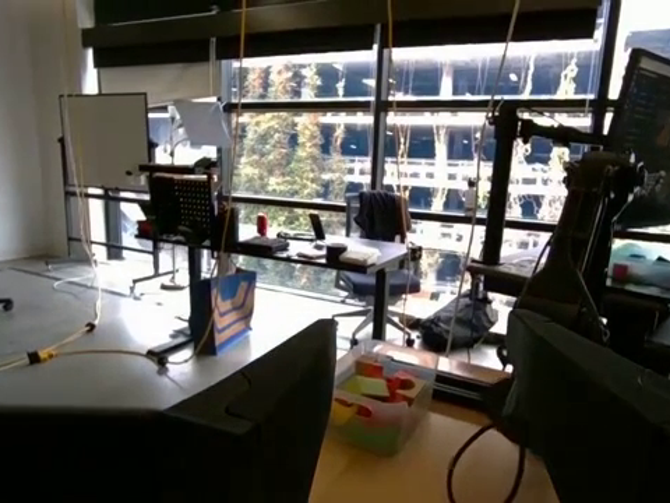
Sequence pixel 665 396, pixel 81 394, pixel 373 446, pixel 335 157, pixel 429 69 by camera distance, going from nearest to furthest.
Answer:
pixel 665 396 → pixel 373 446 → pixel 81 394 → pixel 429 69 → pixel 335 157

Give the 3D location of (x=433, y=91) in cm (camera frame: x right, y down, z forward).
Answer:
(72.3, -116.9, 326.1)

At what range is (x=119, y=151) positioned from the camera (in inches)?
145.38

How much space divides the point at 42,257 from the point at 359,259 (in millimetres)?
4322

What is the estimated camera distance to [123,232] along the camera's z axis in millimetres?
4858

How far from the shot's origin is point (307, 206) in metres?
3.763

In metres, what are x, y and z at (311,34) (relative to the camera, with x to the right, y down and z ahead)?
(-0.175, -1.707, 3.573)

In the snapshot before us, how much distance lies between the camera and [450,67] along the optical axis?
125.51 inches

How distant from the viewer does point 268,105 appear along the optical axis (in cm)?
384.7

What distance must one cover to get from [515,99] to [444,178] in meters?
0.730

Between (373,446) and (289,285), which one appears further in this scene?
(289,285)

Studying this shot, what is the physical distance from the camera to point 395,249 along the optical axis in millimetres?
2709

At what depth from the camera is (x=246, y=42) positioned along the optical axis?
151.09 inches

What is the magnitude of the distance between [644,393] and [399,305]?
3355mm

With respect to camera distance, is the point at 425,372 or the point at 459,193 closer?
the point at 425,372

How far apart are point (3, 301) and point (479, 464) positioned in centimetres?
412.1

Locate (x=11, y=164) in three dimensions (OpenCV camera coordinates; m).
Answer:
(-3.178, -0.861, 4.671)

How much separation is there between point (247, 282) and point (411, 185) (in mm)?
1437

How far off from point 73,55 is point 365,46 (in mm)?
3036

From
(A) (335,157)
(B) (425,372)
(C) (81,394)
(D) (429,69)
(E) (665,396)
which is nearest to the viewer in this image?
(E) (665,396)

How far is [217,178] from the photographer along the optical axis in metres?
2.563

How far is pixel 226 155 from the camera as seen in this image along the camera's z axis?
3.660 metres

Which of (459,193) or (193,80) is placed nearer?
(459,193)
